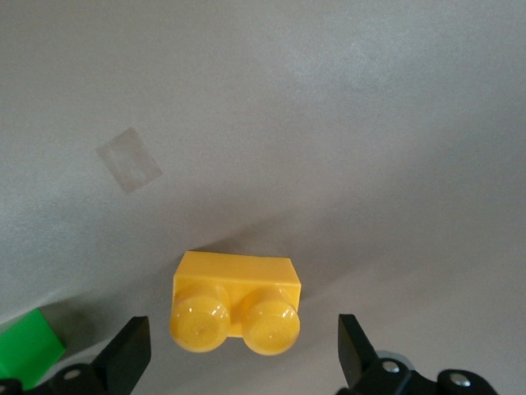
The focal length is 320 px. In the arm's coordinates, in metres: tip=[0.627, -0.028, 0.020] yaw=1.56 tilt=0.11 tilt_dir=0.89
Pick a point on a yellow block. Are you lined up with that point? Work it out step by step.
Yellow block: at (237, 303)
Going straight down, the gripper lands at: (245, 321)
Error right in the picture ~ -0.004 m
Error up in the picture ~ 0.014 m
Picture right, in the arm's axes = (cos(yaw), sin(yaw)) = (cos(1.56), sin(1.56)) = (0.011, 1.000)
Picture up, in the arm's axes = (-sin(yaw), cos(yaw)) = (-1.000, 0.011)
Move = error right * picture right + error up * picture up = -0.004 * (0.011, 1.000) + 0.014 * (-1.000, 0.011) = (-0.014, -0.004) m
Target = tip + move = (0.627, -0.028) + (-0.014, -0.004) = (0.613, -0.032) m
Length of the move = sqrt((-0.014)**2 + (-0.004)**2) = 0.015 m
Lined up (within 0.02 m)? 0.015 < 0.02, so yes
